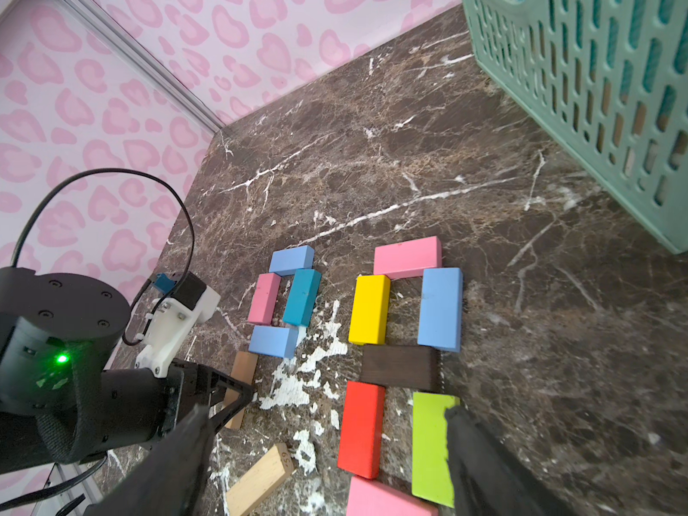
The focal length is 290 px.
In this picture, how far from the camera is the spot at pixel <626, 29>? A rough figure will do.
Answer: approximately 14 centimeters
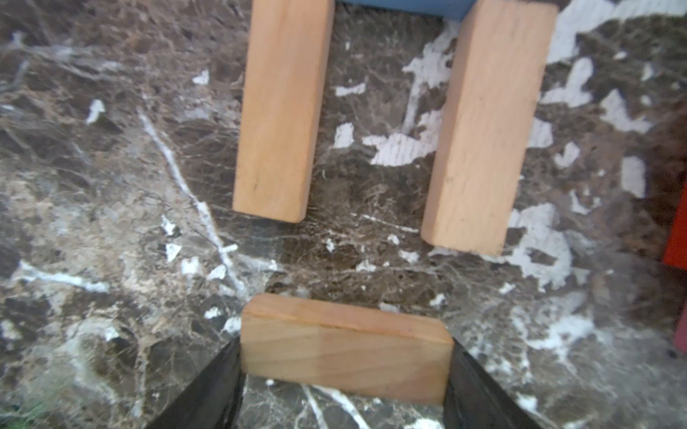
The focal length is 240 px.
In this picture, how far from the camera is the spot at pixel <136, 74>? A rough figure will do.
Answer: approximately 10 centimeters
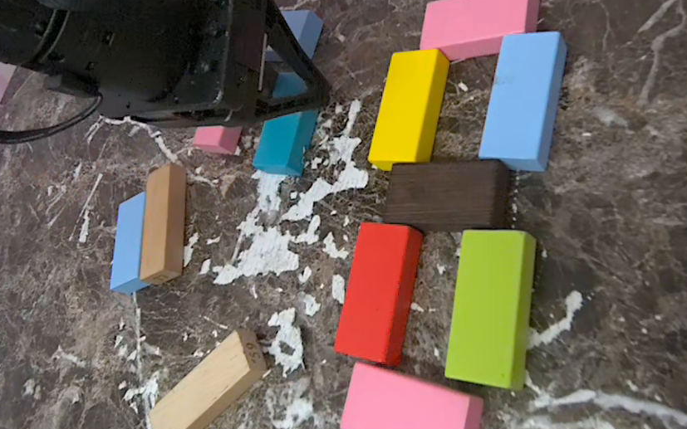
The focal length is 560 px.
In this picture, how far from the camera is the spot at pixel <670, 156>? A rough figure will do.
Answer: approximately 21 centimeters
